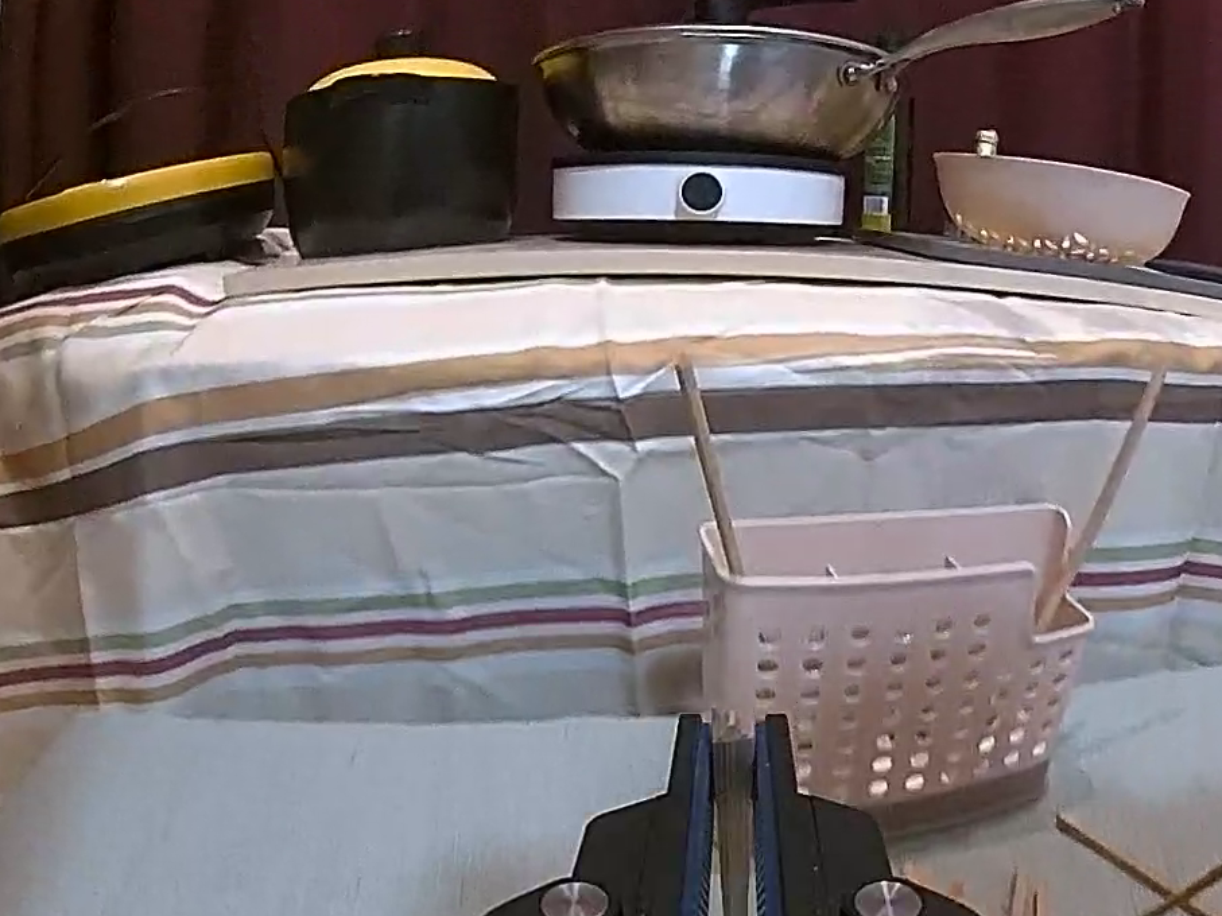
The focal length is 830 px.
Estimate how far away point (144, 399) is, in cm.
46.3
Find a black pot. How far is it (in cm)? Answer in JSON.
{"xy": [399, 150], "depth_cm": 58.5}
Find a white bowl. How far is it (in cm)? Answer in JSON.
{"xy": [1013, 205], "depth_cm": 60.7}
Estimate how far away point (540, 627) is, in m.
0.561
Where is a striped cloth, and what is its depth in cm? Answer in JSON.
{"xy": [332, 503], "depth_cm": 51.0}
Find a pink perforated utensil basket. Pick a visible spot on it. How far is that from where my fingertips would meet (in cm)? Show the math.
Where the fingertips would meet: pixel (732, 755), depth ≈ 13.1 cm
Pink perforated utensil basket: pixel (885, 631), depth ≈ 34.2 cm
Ahead = object depth - fingertip depth = 34.2 - 13.1 = 21.1 cm
Right of the fingertips ≈ 6.4 cm
Down from the fingertips ≈ 0.4 cm
Distance = √(ahead² + right² + down²) = √(21.1² + 6.4² + 0.4²) = 22.1 cm
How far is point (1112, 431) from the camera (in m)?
0.554
